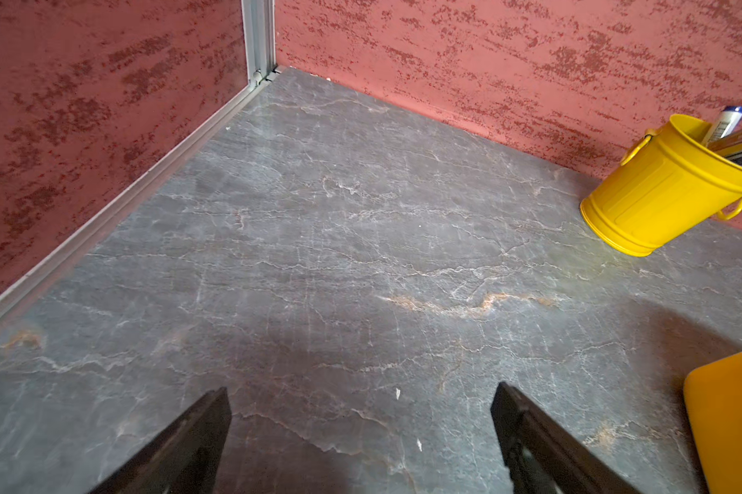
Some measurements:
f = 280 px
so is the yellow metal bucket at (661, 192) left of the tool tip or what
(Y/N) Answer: N
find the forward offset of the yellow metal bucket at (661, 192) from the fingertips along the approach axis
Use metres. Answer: Close to 0.211 metres.
